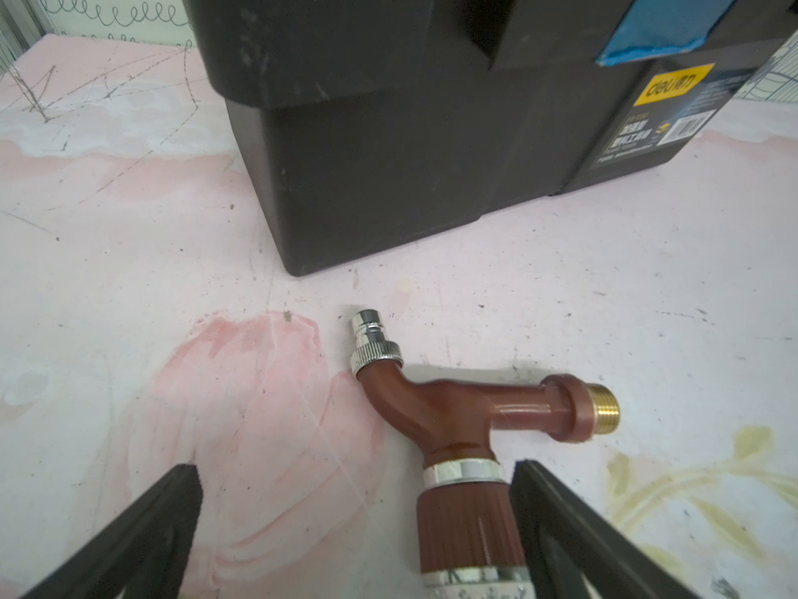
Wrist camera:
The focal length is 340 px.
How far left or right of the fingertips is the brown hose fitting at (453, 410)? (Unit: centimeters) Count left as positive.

-3.9

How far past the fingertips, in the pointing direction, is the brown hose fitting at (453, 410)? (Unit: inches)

1.5

